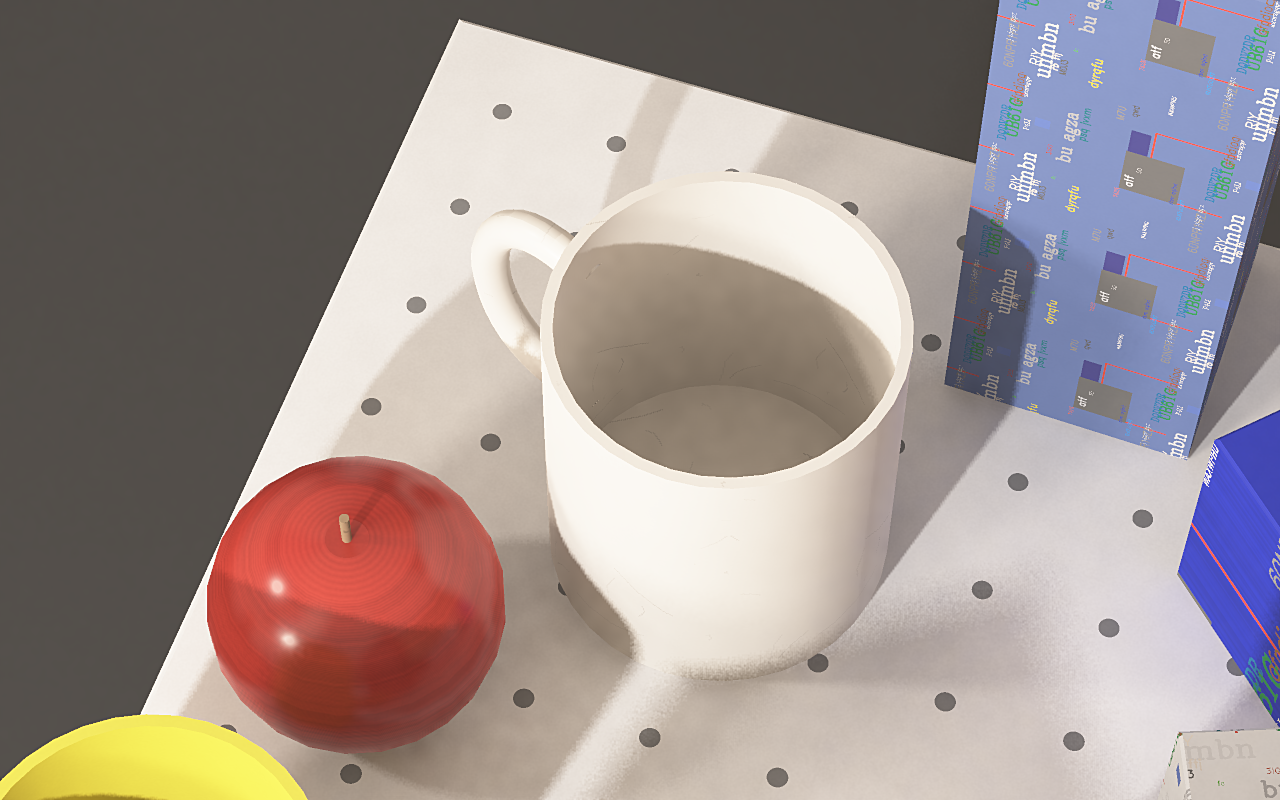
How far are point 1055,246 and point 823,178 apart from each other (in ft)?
0.405

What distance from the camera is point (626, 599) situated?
2.942ft

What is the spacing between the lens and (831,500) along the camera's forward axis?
853 mm

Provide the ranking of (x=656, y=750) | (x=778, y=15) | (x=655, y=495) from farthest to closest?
(x=778, y=15)
(x=656, y=750)
(x=655, y=495)

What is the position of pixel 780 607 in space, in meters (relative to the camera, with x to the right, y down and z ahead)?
(0.035, 0.052, 0.890)

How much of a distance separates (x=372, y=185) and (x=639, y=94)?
73.4cm

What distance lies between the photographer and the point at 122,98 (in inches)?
69.45

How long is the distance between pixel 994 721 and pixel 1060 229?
130 mm

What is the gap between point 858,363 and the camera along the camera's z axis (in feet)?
2.999

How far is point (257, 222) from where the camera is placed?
67.97 inches

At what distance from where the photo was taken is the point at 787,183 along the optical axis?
0.877 m

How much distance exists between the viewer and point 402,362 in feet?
3.181

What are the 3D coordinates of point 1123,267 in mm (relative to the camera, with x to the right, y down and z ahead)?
(121, -33, 889)

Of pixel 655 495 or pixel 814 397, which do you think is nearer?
pixel 655 495

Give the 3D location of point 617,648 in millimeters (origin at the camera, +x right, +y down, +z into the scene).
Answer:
(-6, 65, 924)

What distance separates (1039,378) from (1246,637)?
0.091 m

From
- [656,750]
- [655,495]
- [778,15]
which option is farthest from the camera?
[778,15]

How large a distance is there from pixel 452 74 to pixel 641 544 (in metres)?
0.207

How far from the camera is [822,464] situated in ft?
2.743

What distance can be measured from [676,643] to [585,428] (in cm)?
8.8

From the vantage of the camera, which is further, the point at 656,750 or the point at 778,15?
the point at 778,15

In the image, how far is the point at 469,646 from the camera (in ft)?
2.859

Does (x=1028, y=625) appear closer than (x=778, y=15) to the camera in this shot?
Yes
